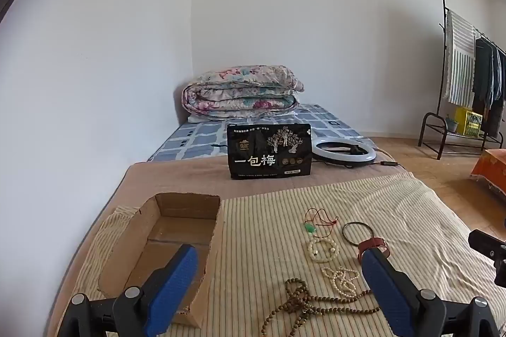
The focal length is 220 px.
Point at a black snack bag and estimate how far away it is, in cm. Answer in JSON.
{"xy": [268, 149], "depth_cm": 59.2}
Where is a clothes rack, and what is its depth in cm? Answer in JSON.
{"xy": [435, 127], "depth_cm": 165.2}
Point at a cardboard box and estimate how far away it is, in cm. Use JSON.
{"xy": [170, 221], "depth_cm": 43.5}
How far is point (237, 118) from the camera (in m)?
1.251
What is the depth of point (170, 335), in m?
0.233
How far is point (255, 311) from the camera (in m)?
0.282
